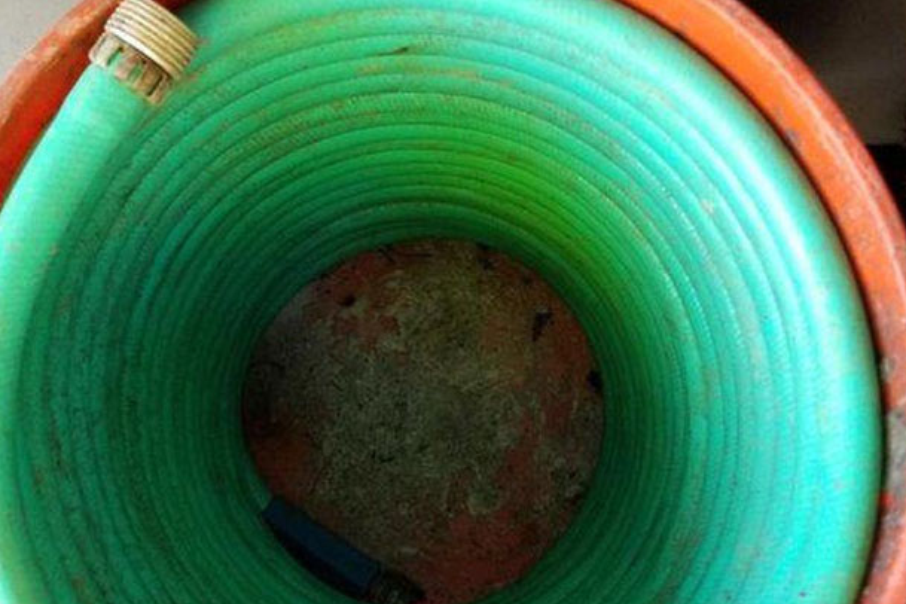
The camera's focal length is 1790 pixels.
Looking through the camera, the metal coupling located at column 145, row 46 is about forty-nine centimetres away.
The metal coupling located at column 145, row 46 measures three centimetres across.
